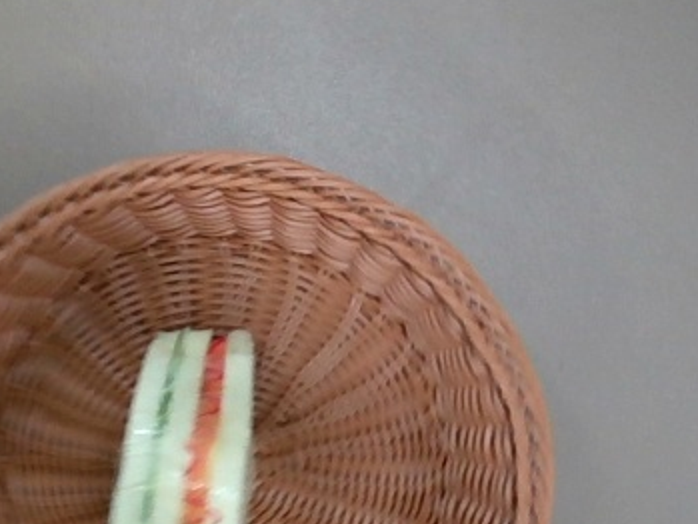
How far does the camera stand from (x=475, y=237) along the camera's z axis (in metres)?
0.377

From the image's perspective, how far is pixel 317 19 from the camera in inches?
14.25

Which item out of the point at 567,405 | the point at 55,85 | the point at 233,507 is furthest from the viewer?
the point at 567,405

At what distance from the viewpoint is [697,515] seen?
40.0cm

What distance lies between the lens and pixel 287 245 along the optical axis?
351 mm

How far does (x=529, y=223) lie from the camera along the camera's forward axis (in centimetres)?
37.9

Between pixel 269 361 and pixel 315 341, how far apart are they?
0.93 inches

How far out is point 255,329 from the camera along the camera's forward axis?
36.3 cm

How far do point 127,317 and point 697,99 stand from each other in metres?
0.278

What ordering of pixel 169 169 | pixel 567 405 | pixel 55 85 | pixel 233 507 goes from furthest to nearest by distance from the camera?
pixel 567 405, pixel 55 85, pixel 169 169, pixel 233 507

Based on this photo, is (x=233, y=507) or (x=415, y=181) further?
(x=415, y=181)

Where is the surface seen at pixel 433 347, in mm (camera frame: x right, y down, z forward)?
(37, 39, 355)

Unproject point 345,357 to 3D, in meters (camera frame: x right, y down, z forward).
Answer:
(-0.003, 0.045, 0.367)

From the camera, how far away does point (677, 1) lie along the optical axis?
0.375 m

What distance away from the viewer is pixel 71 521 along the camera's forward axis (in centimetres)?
36.1

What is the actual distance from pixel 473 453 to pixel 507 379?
0.046 meters

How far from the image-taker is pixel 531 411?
33.3cm

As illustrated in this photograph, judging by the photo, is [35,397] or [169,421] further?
[35,397]

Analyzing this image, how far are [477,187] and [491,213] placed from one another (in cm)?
1.4

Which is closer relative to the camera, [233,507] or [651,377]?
[233,507]

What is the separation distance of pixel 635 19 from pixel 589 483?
21.7 cm

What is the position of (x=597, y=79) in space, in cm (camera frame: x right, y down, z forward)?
(11.0, -8.1, 37.6)
